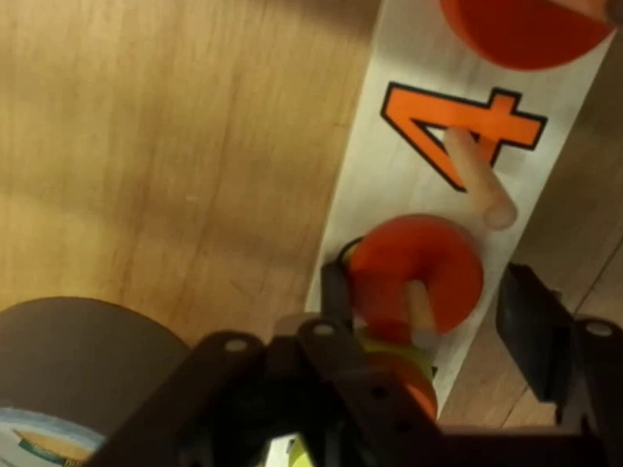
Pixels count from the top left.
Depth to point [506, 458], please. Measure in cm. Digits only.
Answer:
9.0
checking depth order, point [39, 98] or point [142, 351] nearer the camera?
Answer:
point [39, 98]
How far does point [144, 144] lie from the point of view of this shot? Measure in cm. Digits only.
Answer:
16.3
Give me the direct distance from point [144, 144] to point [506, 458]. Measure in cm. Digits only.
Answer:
12.2
